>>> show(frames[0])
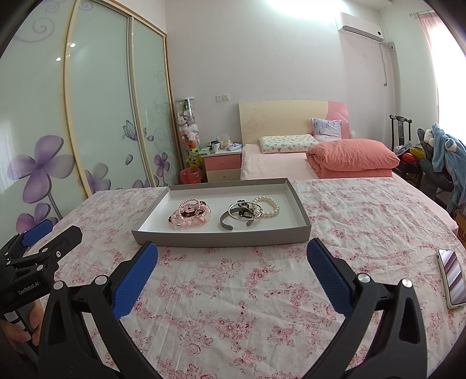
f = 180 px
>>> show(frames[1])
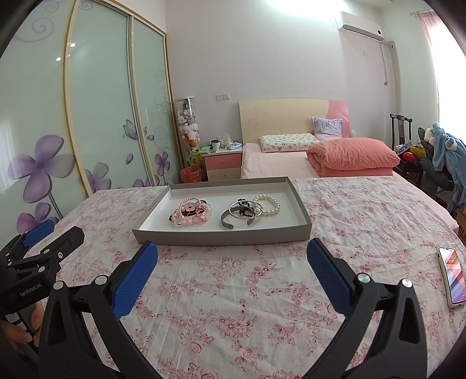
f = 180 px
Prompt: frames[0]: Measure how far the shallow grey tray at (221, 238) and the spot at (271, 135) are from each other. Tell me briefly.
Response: About 211 cm, straight-line.

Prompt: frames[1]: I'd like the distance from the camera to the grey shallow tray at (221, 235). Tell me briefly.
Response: Looks like 28 cm.

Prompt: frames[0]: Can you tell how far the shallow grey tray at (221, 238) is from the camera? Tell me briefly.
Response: Roughly 28 cm from the viewpoint.

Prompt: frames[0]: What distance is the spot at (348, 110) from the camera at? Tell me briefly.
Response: Somewhere near 197 cm.

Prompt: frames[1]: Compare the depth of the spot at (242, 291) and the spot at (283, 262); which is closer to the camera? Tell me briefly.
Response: The spot at (242, 291), by the look of it.

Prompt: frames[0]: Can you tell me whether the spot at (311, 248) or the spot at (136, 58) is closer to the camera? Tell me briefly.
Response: The spot at (311, 248) is closer to the camera.

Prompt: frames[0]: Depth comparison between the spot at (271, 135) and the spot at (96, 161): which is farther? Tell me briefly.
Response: The farther one is the spot at (271, 135).

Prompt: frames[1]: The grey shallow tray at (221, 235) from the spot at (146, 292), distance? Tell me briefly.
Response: Just about 15 cm.

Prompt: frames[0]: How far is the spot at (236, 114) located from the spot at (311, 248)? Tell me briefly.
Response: Looks like 232 cm.

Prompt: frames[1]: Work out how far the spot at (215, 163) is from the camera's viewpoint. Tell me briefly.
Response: Its depth is about 213 cm.

